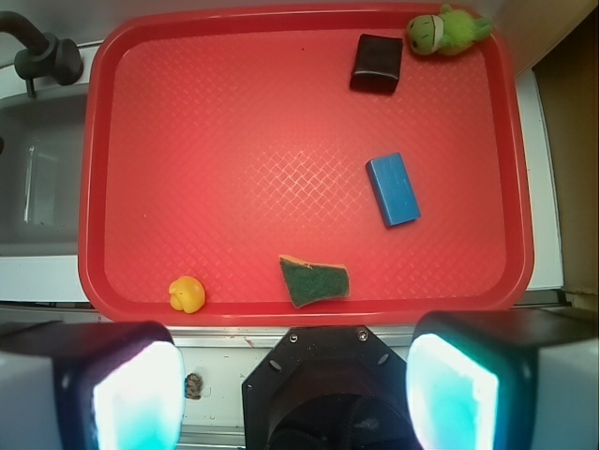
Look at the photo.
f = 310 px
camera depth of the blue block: 0.280 metres
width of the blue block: 0.032 metres
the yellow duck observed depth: 0.268 metres
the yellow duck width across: 0.029 metres
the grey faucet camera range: 0.302 metres
